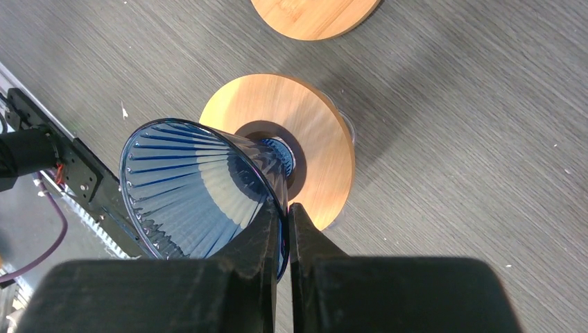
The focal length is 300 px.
Which sits in front relative to the camera, the spot at pixel (54,164) or the wooden collar located at (319,139)? wooden collar located at (319,139)
depth of the spot at pixel (441,79)
Use inches. Leave out the unit. 9.1
Estimate how far from the lens the spot at pixel (459,159) is. Use inches. Leave out the unit. 9.7
Is the spot at pixel (268,50) nearer the camera than the spot at pixel (128,103) is? Yes
Determine whether the spot at pixel (482,200) or the spot at pixel (150,29) is closer to the camera. spot at pixel (482,200)
How far would I have to move to get from the wooden collar located at (319,139) to the spot at pixel (482,200) in a straight line in inches? Leave out the unit. 6.3
